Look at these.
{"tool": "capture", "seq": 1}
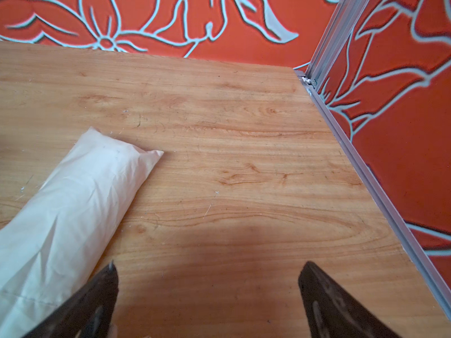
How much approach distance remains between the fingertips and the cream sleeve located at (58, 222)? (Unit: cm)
3.5

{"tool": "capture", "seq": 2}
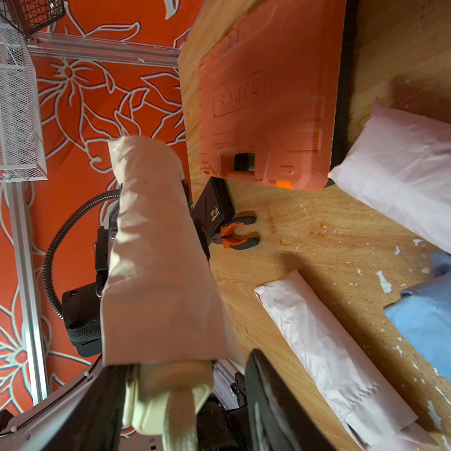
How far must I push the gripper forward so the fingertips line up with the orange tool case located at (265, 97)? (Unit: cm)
26.3

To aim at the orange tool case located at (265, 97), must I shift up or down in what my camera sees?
up

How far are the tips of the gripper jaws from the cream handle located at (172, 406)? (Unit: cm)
1.6

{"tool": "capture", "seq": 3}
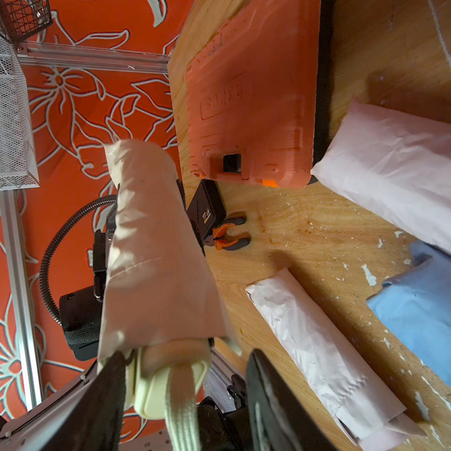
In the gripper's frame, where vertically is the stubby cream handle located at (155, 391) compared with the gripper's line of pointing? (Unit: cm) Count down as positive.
0.7

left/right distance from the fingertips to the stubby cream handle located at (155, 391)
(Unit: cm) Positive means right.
-1.3

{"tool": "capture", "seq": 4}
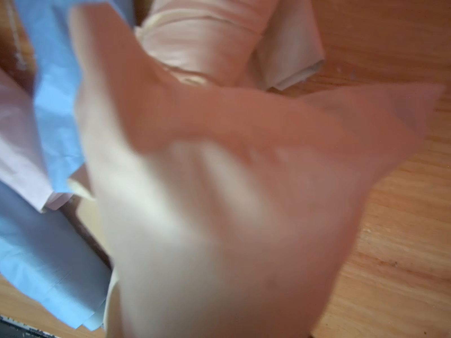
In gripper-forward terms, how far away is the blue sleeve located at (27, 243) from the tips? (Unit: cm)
5.4

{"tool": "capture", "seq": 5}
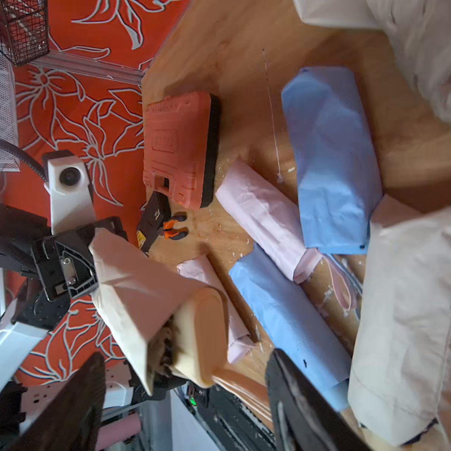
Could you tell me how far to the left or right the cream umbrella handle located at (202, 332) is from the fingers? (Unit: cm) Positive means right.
0.7

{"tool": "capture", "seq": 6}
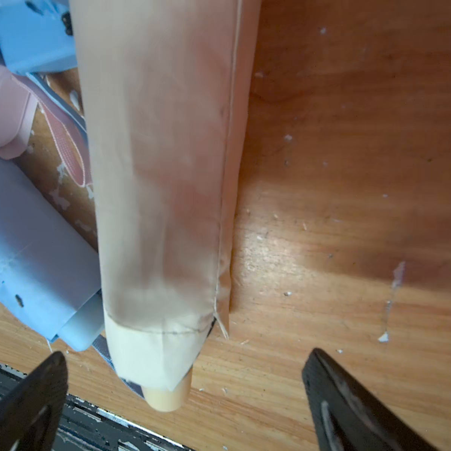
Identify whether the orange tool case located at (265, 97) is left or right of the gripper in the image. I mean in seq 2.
right

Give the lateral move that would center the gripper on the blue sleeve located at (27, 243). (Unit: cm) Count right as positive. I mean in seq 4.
-15.9

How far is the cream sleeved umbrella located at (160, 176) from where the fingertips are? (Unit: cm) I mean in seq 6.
6.6

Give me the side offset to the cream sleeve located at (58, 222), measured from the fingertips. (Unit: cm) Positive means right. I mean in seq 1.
-10.4

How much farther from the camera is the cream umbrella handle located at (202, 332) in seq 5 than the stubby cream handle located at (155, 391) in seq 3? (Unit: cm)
4.1

